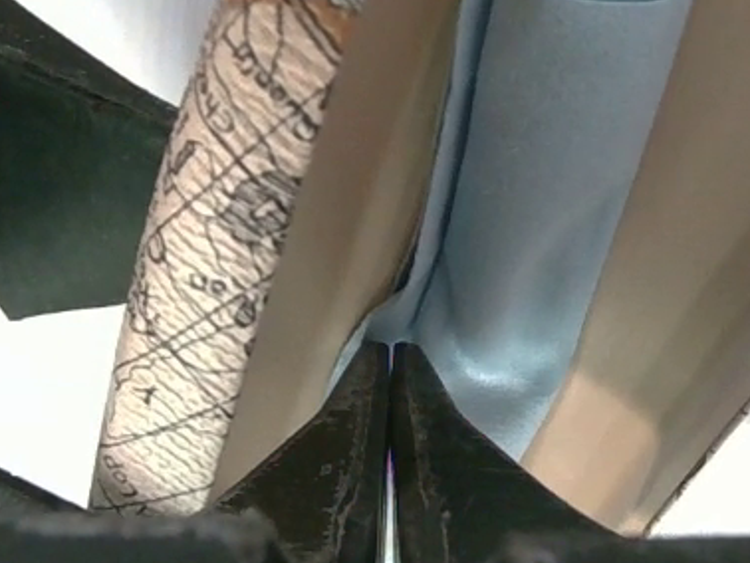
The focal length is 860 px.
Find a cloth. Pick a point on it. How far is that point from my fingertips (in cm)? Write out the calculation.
Where the fingertips would meet: pixel (387, 358), depth ≈ 14.9 cm
Cloth: pixel (542, 143), depth ≈ 11.1 cm
Forward = object depth - fingertip depth = 11.1 - 14.9 = -3.8 cm
Right of the fingertips ≈ 2.1 cm
Down from the fingertips ≈ -3.2 cm
Distance = sqrt(forward^2 + right^2 + down^2) = sqrt((-3.8)^2 + 2.1^2 + (-3.2)^2) = 5.4 cm
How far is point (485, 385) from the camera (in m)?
0.136
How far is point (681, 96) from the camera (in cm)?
11.6
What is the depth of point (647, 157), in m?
0.123
